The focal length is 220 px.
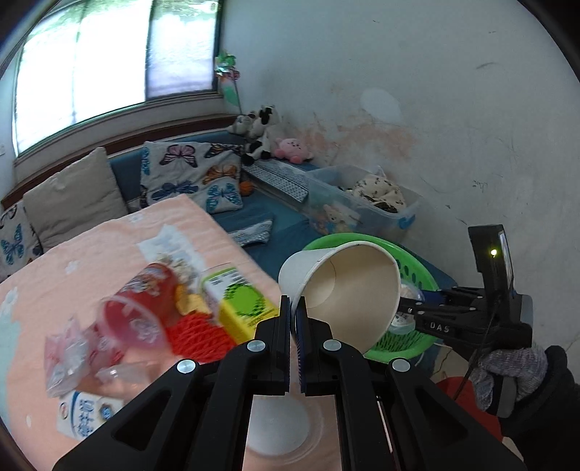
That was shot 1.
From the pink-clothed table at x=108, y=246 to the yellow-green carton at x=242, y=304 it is 369mm.
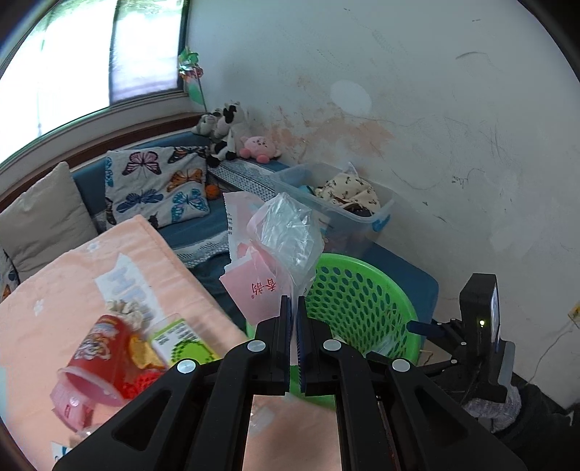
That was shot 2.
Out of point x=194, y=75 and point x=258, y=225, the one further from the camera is point x=194, y=75.
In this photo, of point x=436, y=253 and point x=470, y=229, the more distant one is point x=436, y=253.
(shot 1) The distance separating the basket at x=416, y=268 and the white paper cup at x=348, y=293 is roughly 300mm.
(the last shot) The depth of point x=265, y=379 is 68mm.
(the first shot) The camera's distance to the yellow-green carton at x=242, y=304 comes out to 231mm.
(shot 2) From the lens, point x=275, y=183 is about 802mm away.
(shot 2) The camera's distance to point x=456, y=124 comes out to 510mm.
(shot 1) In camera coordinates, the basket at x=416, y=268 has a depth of 383mm.
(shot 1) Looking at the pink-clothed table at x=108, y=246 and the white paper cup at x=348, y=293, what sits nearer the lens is the white paper cup.
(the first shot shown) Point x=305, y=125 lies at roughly 1142mm from the camera.
